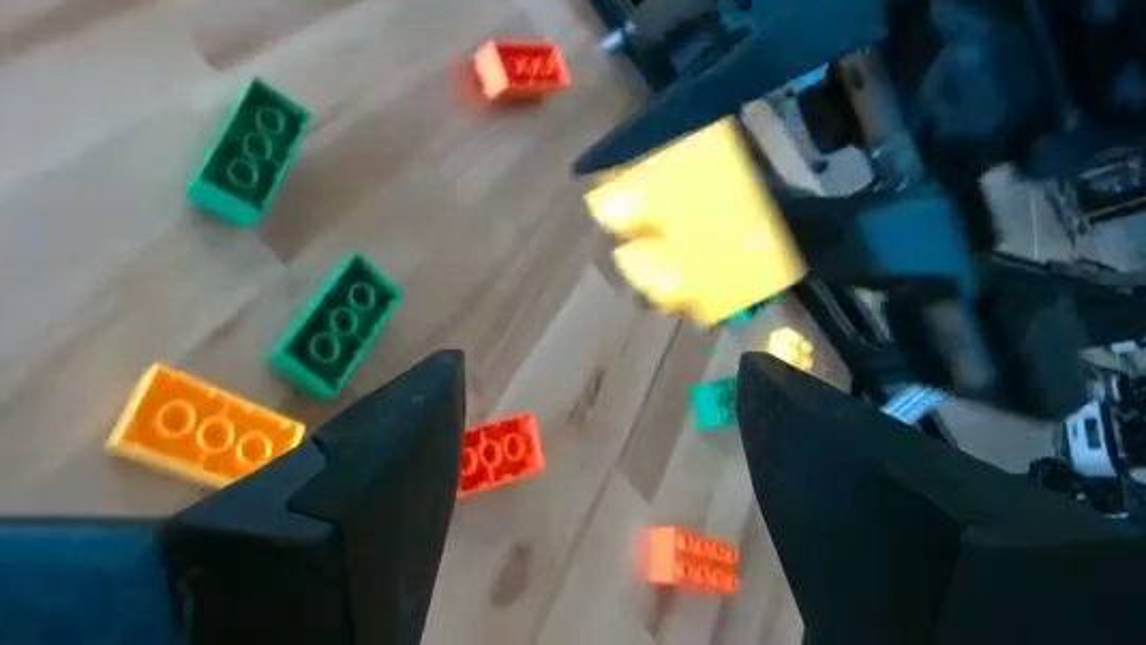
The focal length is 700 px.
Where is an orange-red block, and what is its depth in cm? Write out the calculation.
Position in the image: (500, 451)
Opposite edges: (488, 425), (504, 485)
Apparent span = √((504 - 488)² + (485 - 425)²) = 62 px
Actual span ≈ 3.2 cm
Distance = focal length × actual span / apparent span = 700 × 3.2 / 62 = 36.1 cm
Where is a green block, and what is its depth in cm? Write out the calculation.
Position in the image: (320, 352)
Opposite edges: (293, 385), (382, 274)
Apparent span = √((382 - 293)² + (385 - 274)²) = 142 px
Actual span ≈ 6.9 cm
Distance = focal length × actual span / apparent span = 700 × 6.9 / 142 = 34.0 cm
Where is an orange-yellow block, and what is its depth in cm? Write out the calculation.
Position in the image: (195, 431)
Opposite edges: (189, 479), (224, 391)
Apparent span = √((224 - 189)² + (479 - 391)²) = 95 px
Actual span ≈ 3.5 cm
Distance = focal length × actual span / apparent span = 700 × 3.5 / 95 = 25.8 cm
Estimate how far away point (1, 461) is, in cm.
24.4
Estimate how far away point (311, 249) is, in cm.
35.0
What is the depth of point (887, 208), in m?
0.184
